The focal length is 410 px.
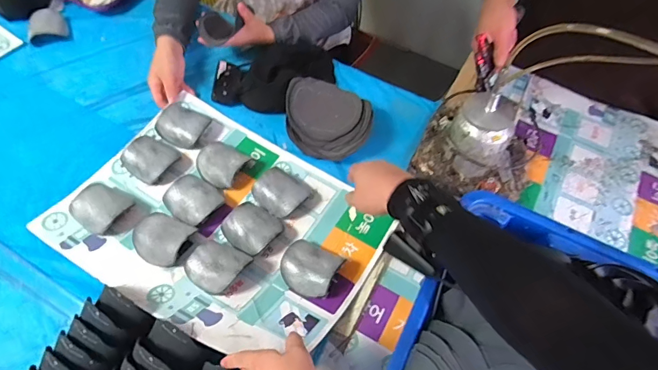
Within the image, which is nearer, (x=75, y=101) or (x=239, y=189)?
(x=239, y=189)

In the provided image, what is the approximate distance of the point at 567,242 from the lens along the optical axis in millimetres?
577

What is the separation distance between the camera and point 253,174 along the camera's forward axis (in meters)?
0.807

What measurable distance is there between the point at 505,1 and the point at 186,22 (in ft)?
2.176

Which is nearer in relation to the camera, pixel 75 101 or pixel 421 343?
pixel 421 343

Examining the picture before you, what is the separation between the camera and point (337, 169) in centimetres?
81.7

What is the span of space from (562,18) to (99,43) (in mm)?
1028

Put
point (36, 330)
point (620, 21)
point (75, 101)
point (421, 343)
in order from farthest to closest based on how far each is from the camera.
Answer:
point (75, 101), point (620, 21), point (36, 330), point (421, 343)

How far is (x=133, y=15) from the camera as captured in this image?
1.018 m

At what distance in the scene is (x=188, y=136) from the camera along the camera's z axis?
812 mm

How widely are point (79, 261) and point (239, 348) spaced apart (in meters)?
0.325

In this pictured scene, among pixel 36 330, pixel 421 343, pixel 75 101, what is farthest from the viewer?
pixel 75 101

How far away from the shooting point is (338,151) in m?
0.800

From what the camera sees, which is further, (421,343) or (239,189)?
(239,189)

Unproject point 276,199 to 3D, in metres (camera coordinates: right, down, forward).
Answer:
(-0.094, 0.027, 0.743)

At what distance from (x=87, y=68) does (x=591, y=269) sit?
1.043 m

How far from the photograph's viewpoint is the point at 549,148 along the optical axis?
86.5cm

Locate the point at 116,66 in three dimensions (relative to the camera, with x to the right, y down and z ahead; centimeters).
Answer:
(-48.1, -26.8, 93.6)

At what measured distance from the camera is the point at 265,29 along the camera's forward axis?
0.921m

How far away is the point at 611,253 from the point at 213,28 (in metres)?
0.830

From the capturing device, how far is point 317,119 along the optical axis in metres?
0.800

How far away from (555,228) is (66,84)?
993 millimetres

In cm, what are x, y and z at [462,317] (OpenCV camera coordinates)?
(16.6, 16.4, 51.4)
